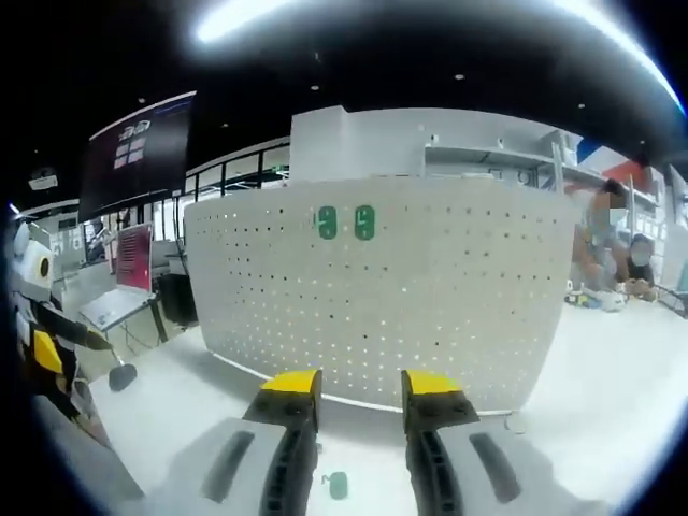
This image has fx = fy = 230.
Input: Between the white pegboard at (430, 301) and the surface at (398, 128), which is further from where the shot was taken?
Output: the surface at (398, 128)
Input: What is the distance between the camera and the surface at (254, 147) in mm?
Output: roughly 3675mm
Input: How far is the surface at (498, 304) from where the picture was taken in mm?
Output: roughly 257mm
Input: Between the surface at (201, 111) and the surface at (254, 147), how far is it in mm?
Output: roughly 1676mm
Input: Tell me the distance between the camera and the surface at (298, 197). [mm]
Output: roughly 306mm
Input: Would you say the surface at (319, 91) lies more than 5200mm from where the camera is? Reply YES or NO.
Output: NO
Input: Depth estimate for the surface at (211, 419), please. [mm]
Output: roughly 268mm
Input: Give the depth of the surface at (201, 111) relative to the camera. [mm]
Output: roughly 2012mm
